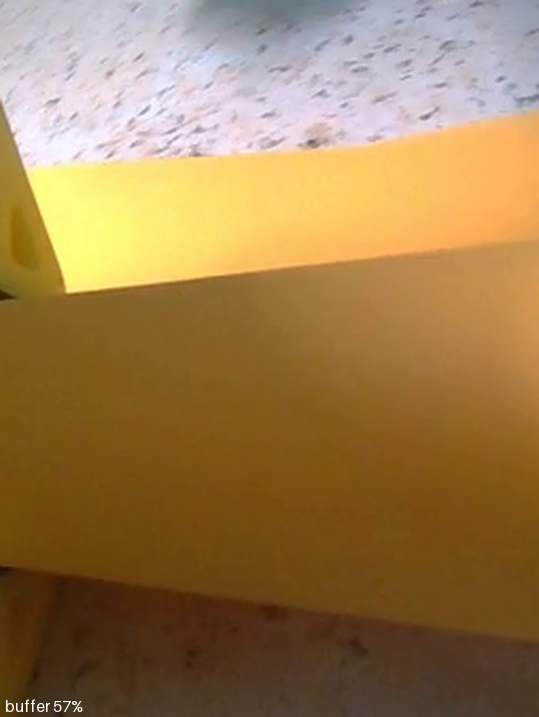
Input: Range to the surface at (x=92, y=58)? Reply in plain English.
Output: Somewhere near 20.8 centimeters.
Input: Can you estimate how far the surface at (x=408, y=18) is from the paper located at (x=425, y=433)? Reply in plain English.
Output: 12.4 centimeters
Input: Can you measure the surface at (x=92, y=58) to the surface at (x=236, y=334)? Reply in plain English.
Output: ~16.7 centimeters
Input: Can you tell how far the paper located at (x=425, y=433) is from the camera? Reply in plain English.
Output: Roughly 5.4 centimeters.
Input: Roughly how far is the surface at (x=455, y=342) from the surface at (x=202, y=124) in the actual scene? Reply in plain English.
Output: approx 11.4 centimeters
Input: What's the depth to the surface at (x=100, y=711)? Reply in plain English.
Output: The depth is 7.5 centimeters.
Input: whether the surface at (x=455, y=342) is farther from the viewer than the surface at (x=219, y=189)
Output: no
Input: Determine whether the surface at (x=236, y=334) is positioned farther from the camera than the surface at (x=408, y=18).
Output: no
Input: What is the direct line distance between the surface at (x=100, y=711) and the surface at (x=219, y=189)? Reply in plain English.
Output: roughly 8.3 centimeters
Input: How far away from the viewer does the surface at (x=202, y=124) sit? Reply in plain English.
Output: Its depth is about 15.7 centimeters.
